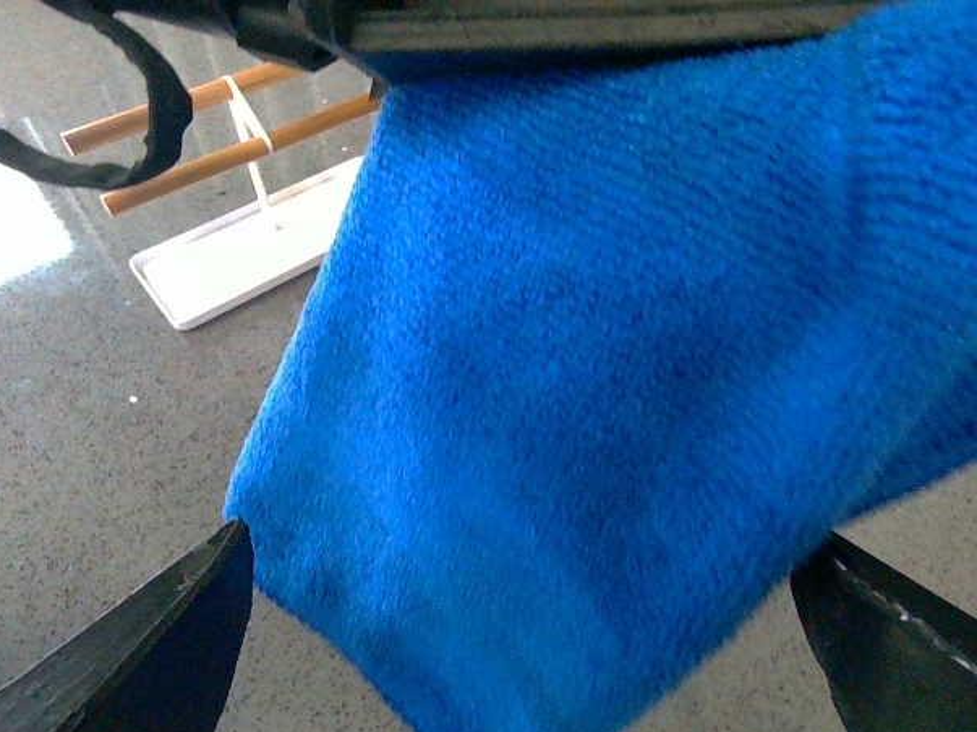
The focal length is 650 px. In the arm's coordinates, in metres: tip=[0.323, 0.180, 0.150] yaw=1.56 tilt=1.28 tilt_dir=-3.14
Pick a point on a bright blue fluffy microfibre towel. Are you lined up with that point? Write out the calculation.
Bright blue fluffy microfibre towel: pixel (637, 331)
Where the gripper would land if lowered vertically: (509, 541)
Gap right in the image ≈ 0.015 m
Gap up in the image ≈ 0.007 m
Image right, in the arm's axes = (cos(yaw), sin(yaw)) = (cos(1.56), sin(1.56)) = (0.011, 1.000)
Image up, in the arm's axes = (-sin(yaw), cos(yaw)) = (-1.000, 0.011)
Move = gap right × image right + gap up × image up = 0.015 × (0.011, 1.000) + 0.007 × (-1.000, 0.011) = (-0.007, 0.015) m
New position = tip + move = (0.323, 0.180) + (-0.007, 0.015) = (0.316, 0.195) m
Length of the move = √((-0.007)² + 0.015²) = 0.017 m
Lined up (within 0.02 m)? 0.017 < 0.02, so yes
